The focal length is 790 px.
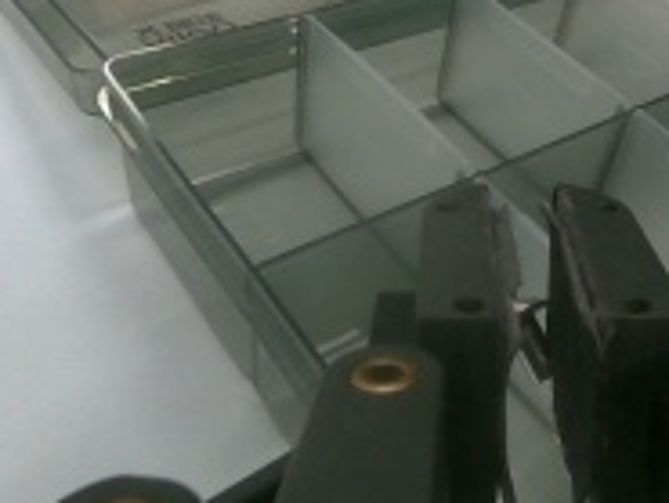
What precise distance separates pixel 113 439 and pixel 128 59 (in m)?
0.076

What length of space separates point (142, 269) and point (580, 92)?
0.110m

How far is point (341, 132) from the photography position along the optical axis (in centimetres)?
18.9

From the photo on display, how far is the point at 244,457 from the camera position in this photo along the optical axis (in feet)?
0.506

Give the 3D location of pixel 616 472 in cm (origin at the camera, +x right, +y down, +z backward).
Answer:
(2.7, 2.1, -7.2)

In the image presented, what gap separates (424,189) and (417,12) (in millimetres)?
63

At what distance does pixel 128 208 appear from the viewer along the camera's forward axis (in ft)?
0.645

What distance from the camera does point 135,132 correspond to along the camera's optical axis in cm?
15.6

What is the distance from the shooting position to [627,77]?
22.6 cm

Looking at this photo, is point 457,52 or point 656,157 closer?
point 656,157

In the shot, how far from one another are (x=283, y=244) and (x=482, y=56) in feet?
0.246

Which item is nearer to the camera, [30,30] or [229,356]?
[229,356]

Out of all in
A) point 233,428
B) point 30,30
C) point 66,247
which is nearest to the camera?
point 233,428

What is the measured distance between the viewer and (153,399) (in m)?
0.162

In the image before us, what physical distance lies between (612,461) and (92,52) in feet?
0.660

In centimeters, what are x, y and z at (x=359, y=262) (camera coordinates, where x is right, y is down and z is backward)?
(0.5, 0.2, -14.8)

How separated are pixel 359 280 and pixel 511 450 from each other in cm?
4.6

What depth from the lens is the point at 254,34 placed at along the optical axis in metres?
0.183

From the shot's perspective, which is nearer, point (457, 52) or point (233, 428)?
point (233, 428)

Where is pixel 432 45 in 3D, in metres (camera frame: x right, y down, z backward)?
(0.028, -0.058, -0.217)

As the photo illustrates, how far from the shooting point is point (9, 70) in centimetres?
23.0

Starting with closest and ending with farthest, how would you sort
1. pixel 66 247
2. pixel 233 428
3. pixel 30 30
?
pixel 233 428 → pixel 66 247 → pixel 30 30

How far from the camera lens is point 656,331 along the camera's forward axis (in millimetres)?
66
